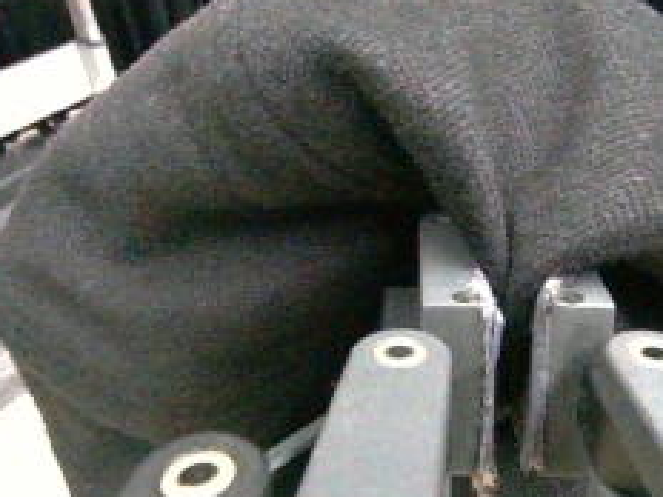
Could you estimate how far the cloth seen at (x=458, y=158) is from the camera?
Around 0.077 m
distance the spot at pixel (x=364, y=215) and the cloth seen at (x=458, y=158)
Around 0.027 m
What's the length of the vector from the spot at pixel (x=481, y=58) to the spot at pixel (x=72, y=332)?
Around 0.078 m
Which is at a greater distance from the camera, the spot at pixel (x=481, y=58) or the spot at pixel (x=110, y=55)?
The spot at pixel (x=110, y=55)
